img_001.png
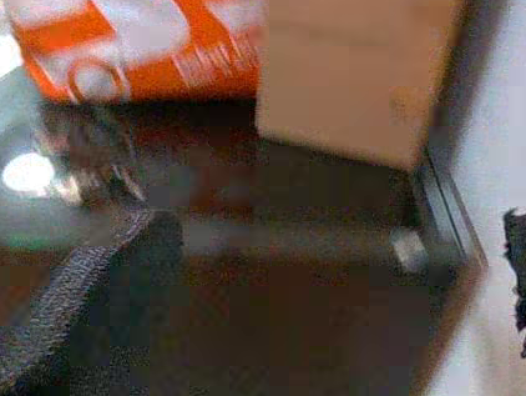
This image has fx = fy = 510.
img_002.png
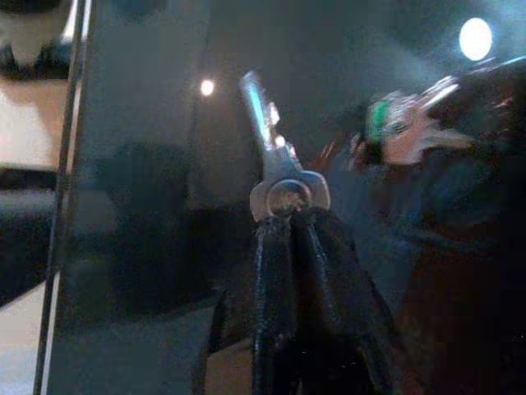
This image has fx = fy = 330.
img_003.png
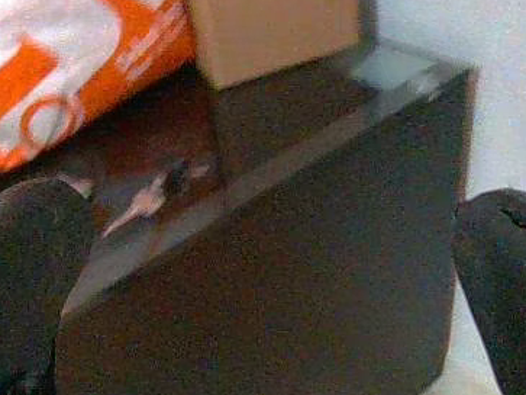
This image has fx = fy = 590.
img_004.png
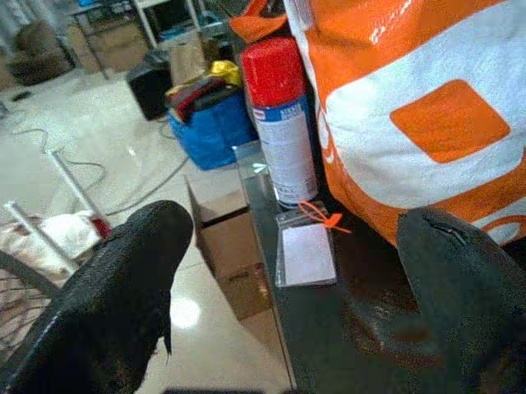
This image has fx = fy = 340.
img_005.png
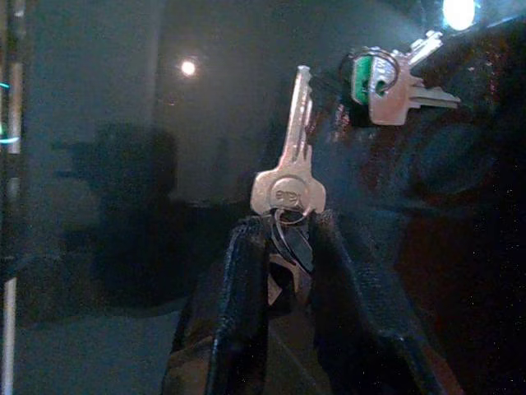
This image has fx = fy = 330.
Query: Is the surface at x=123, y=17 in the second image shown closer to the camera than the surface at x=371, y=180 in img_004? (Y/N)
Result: Y
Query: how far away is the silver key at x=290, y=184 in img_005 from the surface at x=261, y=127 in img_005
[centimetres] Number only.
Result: 2.7
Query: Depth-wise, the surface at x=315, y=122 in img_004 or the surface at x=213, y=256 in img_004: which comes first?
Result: surface at x=315, y=122 in img_004
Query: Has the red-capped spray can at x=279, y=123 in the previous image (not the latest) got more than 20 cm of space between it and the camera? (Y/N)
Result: Y
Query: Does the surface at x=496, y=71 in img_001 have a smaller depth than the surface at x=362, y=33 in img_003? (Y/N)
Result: Y
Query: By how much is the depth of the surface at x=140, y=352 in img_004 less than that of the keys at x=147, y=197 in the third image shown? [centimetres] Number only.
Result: 40.6
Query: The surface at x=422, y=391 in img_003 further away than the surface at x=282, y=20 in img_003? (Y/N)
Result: Y
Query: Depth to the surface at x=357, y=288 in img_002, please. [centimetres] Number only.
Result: 6.4
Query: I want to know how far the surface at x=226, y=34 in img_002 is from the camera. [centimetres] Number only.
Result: 12.1
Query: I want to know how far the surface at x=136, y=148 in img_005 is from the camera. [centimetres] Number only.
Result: 10.9
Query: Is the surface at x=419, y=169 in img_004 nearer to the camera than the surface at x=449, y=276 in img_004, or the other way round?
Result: surface at x=449, y=276 in img_004
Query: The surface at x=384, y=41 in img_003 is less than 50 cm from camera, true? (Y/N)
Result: N
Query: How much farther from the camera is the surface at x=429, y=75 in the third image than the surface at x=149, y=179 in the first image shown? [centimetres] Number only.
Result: 11.9
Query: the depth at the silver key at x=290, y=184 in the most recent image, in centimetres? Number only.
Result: 10.4
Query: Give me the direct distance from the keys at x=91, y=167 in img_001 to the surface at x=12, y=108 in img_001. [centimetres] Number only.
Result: 14.8
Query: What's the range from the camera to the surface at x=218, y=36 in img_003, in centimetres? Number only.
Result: 56.6
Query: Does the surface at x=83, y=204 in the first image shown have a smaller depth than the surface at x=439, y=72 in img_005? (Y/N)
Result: N
